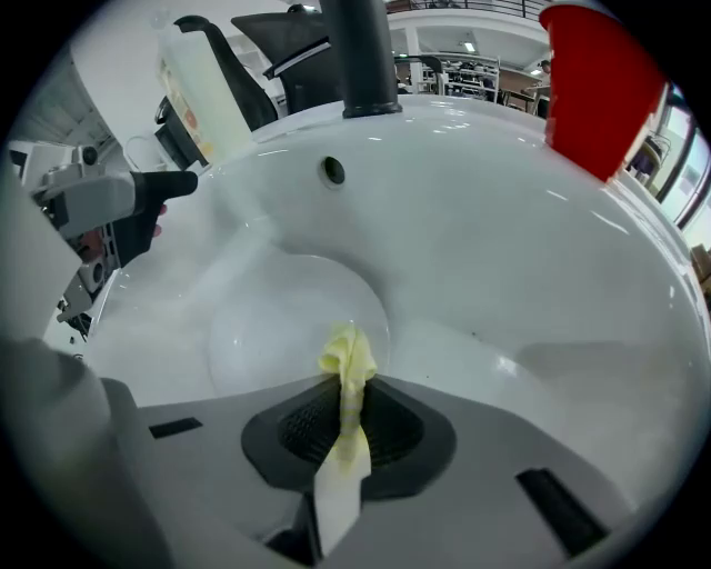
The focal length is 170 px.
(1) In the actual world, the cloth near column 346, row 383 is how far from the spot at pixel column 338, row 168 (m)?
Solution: 0.135 metres
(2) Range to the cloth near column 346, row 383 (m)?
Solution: 0.093 metres
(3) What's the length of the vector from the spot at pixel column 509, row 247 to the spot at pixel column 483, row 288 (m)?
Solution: 0.030 metres
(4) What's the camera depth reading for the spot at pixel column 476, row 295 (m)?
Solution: 0.093 metres
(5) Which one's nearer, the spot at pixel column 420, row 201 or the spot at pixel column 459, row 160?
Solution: the spot at pixel column 459, row 160
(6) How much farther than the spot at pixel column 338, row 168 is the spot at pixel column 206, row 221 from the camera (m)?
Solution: 0.116 metres
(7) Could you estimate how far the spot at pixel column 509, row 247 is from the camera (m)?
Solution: 0.065 metres
